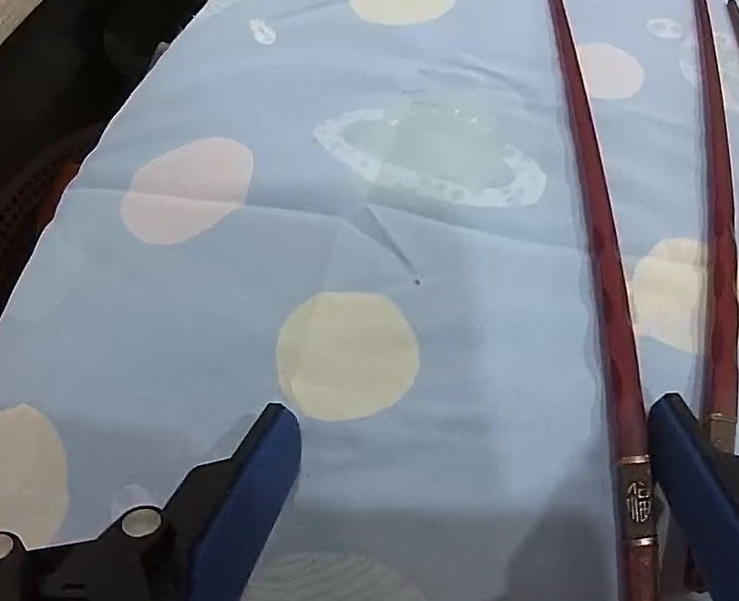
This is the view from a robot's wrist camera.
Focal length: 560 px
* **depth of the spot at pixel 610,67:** 6 inches
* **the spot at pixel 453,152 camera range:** 6 inches
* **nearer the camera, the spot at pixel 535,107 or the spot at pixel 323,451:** The spot at pixel 323,451
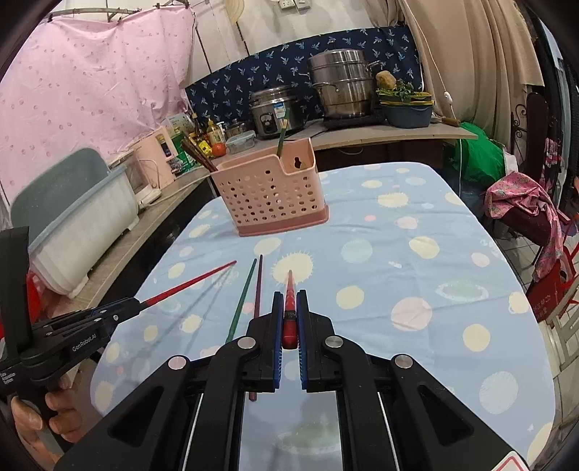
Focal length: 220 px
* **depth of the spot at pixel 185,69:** 40 inches
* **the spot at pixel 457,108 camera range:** 32 inches
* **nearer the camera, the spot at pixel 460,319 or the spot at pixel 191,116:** The spot at pixel 460,319
